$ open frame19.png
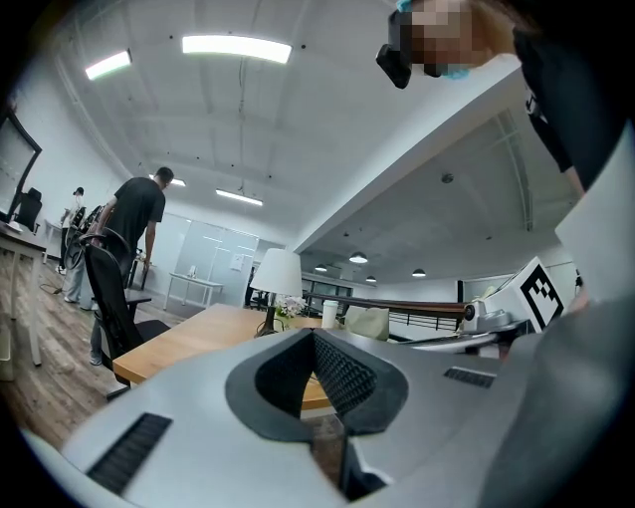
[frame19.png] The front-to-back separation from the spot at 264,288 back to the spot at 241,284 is 3.48 m.
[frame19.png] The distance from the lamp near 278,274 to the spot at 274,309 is 0.16 m.
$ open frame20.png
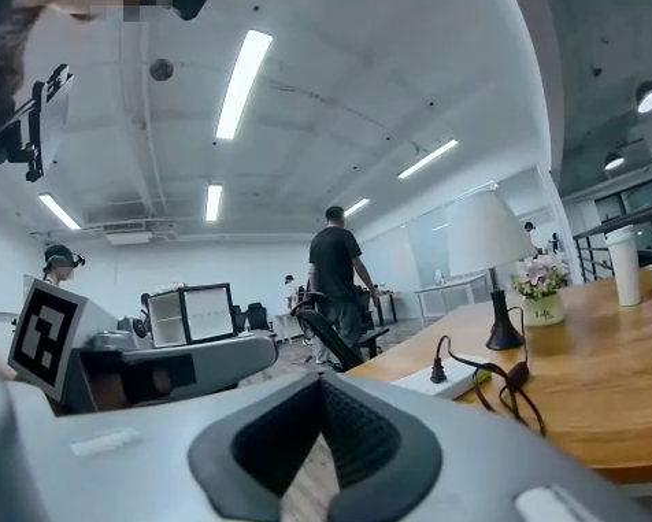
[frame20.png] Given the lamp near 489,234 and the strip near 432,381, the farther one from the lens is the lamp.
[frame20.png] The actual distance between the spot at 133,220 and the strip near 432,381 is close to 4.79 m.
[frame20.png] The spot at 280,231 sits 5.49 m from the camera.
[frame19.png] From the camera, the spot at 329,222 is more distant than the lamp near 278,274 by 1.98 m.
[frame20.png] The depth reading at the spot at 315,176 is 4.50 m.
